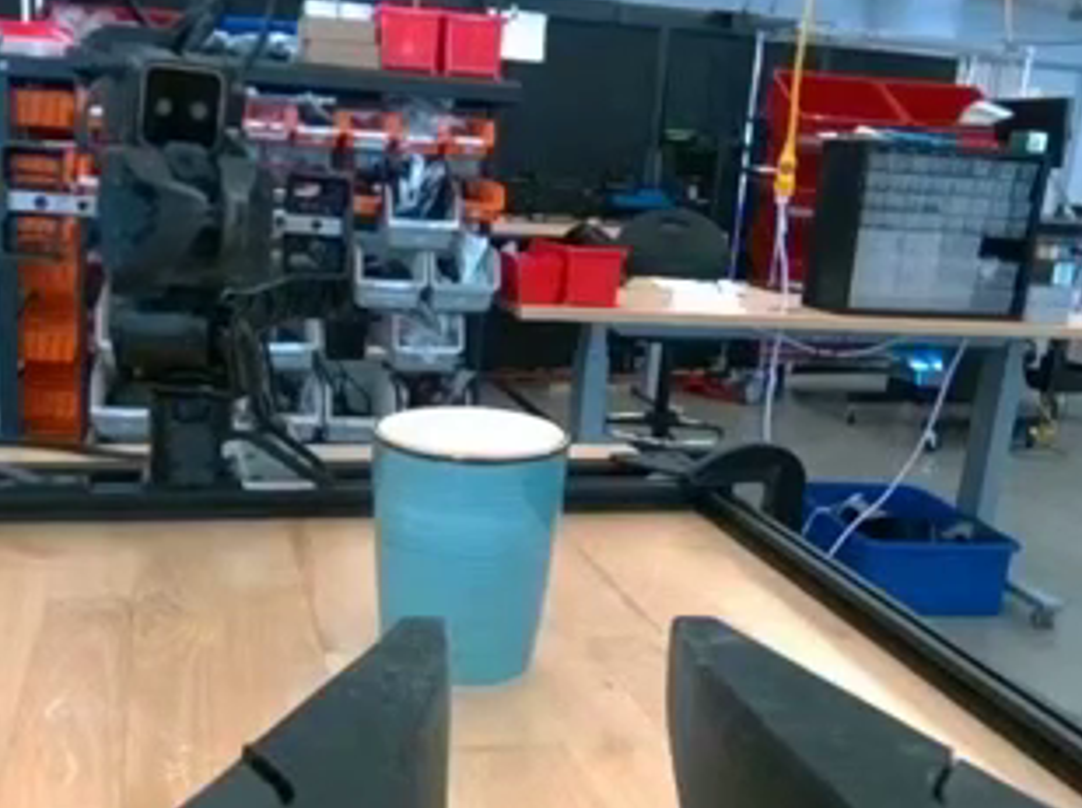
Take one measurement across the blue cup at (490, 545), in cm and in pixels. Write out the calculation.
Physical size ≈ 7.9 cm
Edges: (379, 545), (551, 545)
Size in the image = 551 − 379 = 172 px
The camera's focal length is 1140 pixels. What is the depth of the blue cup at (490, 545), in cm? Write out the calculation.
Distance = focal length × physical size / size in the image = 1140 × 7.9 / 172 = 52.4 cm
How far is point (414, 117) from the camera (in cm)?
231.2
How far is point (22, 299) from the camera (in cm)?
250.1
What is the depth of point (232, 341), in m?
0.71
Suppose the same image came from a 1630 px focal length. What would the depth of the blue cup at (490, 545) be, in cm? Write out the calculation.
Distance = focal length × physical size / size in the image = 1630 × 7.9 / 172 = 74.9 cm
